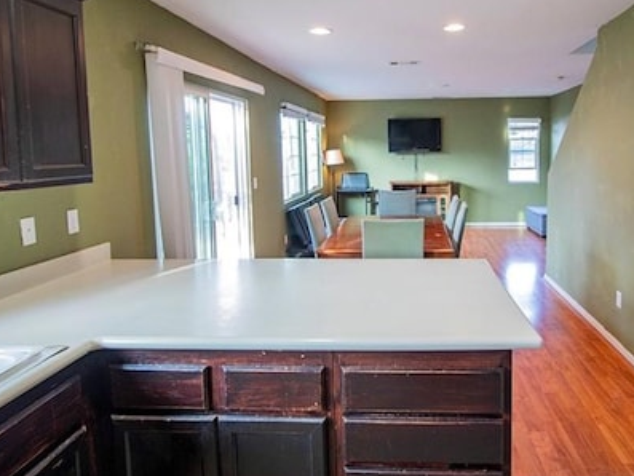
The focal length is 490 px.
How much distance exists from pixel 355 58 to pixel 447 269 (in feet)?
10.7

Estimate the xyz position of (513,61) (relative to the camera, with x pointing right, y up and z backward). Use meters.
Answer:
(2.02, 1.82, -4.73)

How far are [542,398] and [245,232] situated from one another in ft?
9.91

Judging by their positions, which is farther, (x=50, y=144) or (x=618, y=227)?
(x=618, y=227)

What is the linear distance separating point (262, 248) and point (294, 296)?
3.41 metres

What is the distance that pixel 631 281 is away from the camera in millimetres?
2983

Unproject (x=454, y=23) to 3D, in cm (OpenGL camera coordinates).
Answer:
(97, 151, -327)

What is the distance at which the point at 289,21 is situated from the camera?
11.0ft

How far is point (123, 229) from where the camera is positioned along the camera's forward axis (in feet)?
9.03

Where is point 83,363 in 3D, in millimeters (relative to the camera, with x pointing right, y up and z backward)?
(-654, -352, -1576)

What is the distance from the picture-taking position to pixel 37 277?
218 cm

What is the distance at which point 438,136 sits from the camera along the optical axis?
849 cm

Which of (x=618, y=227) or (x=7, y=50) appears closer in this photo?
(x=7, y=50)

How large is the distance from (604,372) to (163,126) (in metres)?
3.05

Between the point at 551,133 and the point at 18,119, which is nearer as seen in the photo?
the point at 18,119

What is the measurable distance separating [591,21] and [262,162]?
3.30m

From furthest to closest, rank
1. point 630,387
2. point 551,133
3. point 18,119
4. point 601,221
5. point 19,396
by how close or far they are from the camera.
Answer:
point 551,133
point 601,221
point 630,387
point 18,119
point 19,396

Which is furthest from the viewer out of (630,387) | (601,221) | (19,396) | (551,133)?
(551,133)

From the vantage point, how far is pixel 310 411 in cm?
154

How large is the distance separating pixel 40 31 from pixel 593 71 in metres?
3.56

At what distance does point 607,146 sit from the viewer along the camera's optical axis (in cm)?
329

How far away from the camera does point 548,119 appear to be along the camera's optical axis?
324 inches

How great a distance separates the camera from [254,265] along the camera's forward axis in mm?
2402
